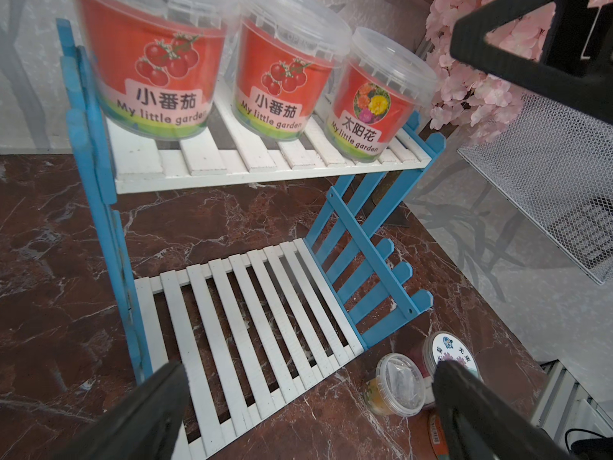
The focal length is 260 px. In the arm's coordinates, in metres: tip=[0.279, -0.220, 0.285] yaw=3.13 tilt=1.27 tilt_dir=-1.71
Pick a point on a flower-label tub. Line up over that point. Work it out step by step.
Flower-label tub: at (376, 95)
Where the gripper would land: (214, 456)
Offset right in the image ≈ 0.027 m
Offset up in the image ≈ 0.155 m
Image right, in the arm's axes = (cos(yaw), sin(yaw)) = (cos(3.13), sin(3.13)) = (-1.000, 0.012)
Image up, in the arm's axes = (-sin(yaw), cos(yaw)) = (-0.012, -1.000)
Move = offset right * image right + offset up * image up = 0.027 * (-1.000, 0.012) + 0.155 * (-0.012, -1.000) = (-0.029, -0.155) m
New position = tip + move = (0.279, -0.220) + (-0.029, -0.155) = (0.250, -0.375) m
Length of the move = sqrt((-0.029)^2 + (-0.155)^2) = 0.158 m
Lined up before moving (within 0.02 m)? 0.158 >= 0.02, so no
